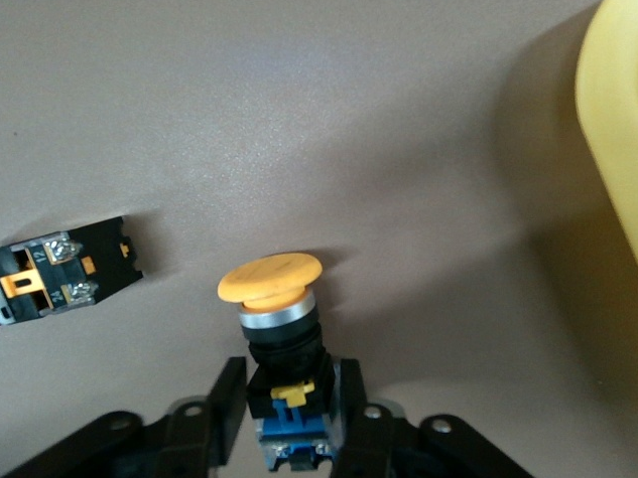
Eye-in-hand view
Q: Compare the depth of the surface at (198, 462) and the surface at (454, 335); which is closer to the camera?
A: The surface at (198, 462)
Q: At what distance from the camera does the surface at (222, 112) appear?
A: 15.4 cm
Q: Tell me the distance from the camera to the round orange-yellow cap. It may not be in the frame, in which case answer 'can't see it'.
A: 13.3 cm
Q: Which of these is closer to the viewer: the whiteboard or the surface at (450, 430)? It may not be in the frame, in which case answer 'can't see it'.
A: can't see it
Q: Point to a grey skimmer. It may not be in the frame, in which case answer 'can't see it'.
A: can't see it
